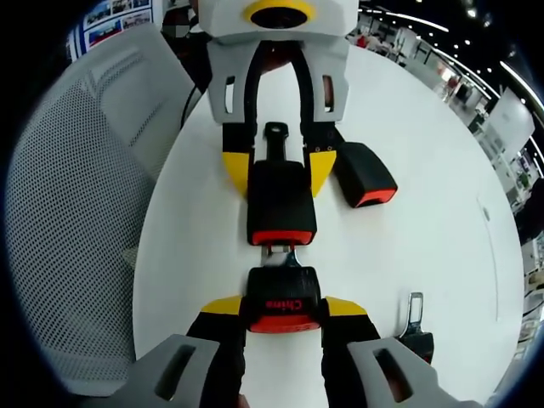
Question: whether point column 139, row 306 is farther from the viewer than point column 266, row 80
Answer: no

Question: Say how far point column 139, row 306 is from point column 361, row 297. Roughly is fine.
Answer: ~205 millimeters

Question: Estimate depth: point column 416, row 190. Roughly is fine.
Answer: ~204 millimeters

Question: Work out how far point column 216, row 243 is from the camera's viewpoint. Roughly is fine.
Answer: ~151 millimeters

Question: Determine the distance from point column 266, row 80 to point column 416, row 190. Roughly is fine.
Answer: ~344 millimeters

Question: I'd like the distance from the camera to point column 150, row 247. Roughly is fine.
Answer: ~140 millimeters

